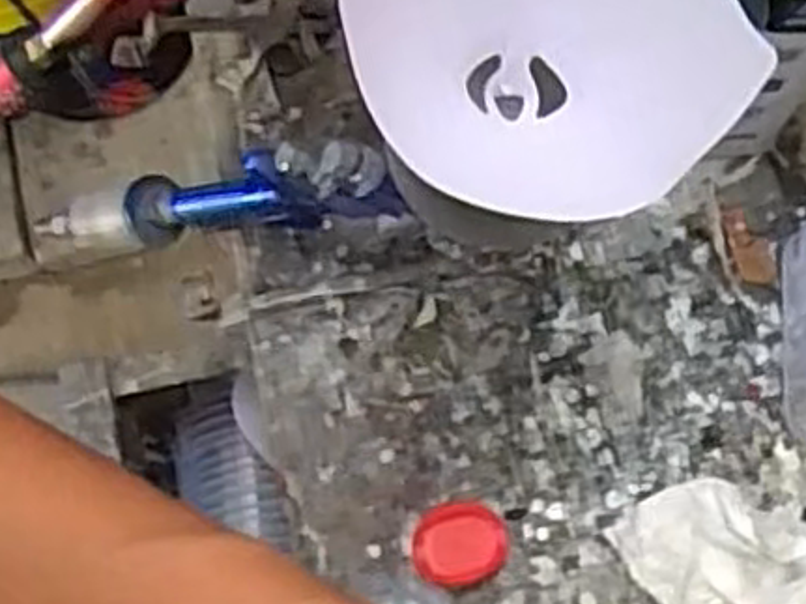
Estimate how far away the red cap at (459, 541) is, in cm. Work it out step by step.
Opposite edges: (409, 546), (509, 546)
Real size ~ 4.8 cm
Size in the image = 509 - 409 = 100 px
Focal length ~ 1230 px
Distance = focal length * real size / size in the image = 1230 * 4.8 / 100 = 59.0 cm
